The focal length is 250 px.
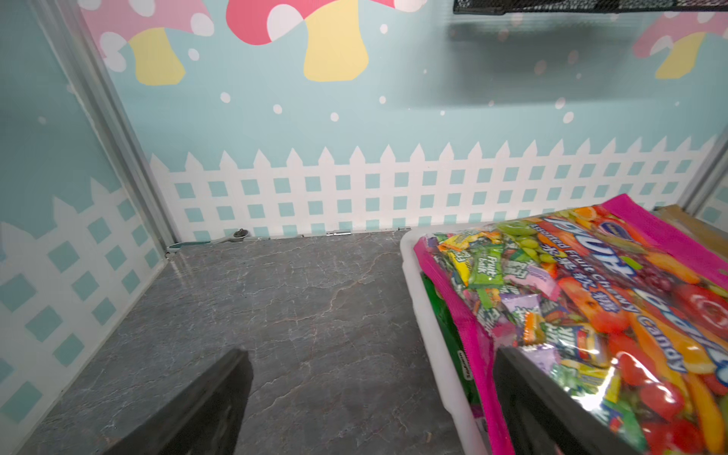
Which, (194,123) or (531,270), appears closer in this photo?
(531,270)

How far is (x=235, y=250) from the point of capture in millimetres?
479

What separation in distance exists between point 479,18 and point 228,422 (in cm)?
53.9

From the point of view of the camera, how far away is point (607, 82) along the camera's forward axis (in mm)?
479

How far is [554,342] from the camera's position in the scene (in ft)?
0.555

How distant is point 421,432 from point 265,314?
0.239 metres

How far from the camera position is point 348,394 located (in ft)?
0.908

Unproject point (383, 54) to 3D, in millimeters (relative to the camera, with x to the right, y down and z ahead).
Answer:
(25, -254, 416)

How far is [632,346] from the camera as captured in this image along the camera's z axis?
0.515ft

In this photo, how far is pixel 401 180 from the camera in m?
0.527

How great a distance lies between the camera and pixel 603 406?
5.76 inches

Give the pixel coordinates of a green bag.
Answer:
(449, 331)

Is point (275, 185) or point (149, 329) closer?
point (149, 329)

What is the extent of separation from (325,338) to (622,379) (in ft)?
0.916

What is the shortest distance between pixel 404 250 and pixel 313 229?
0.302 metres

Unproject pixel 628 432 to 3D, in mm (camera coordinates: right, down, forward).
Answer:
(143, 109, 140)

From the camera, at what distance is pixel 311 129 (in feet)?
1.500

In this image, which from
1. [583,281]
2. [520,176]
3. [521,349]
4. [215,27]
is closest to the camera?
[521,349]
